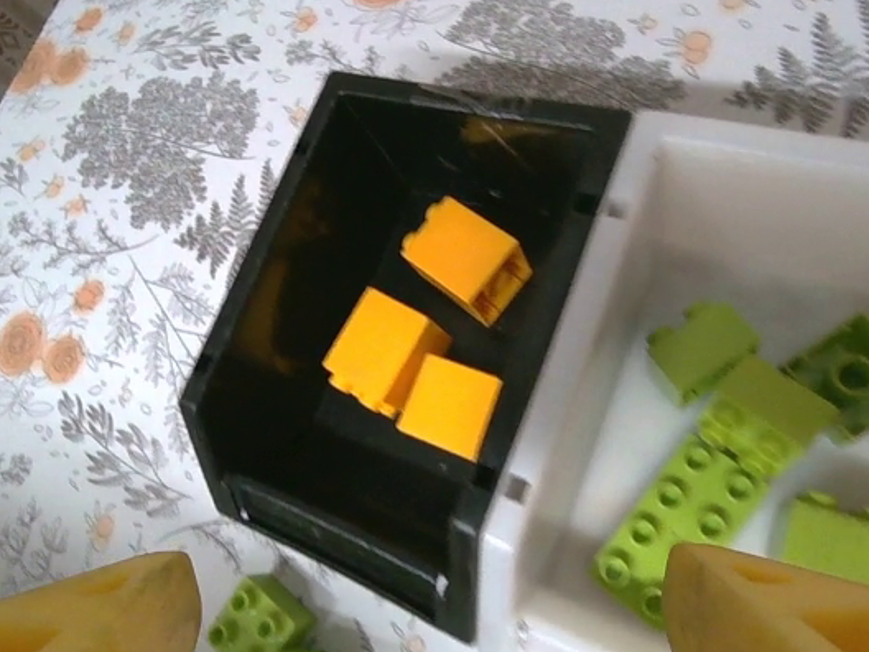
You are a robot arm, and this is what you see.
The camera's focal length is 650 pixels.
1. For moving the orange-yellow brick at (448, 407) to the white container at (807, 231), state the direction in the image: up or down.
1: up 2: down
1
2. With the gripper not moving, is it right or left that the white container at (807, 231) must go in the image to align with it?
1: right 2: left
2
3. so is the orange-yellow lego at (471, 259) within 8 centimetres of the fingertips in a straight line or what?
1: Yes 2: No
2
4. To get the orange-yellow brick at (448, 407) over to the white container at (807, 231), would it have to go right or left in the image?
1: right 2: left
1
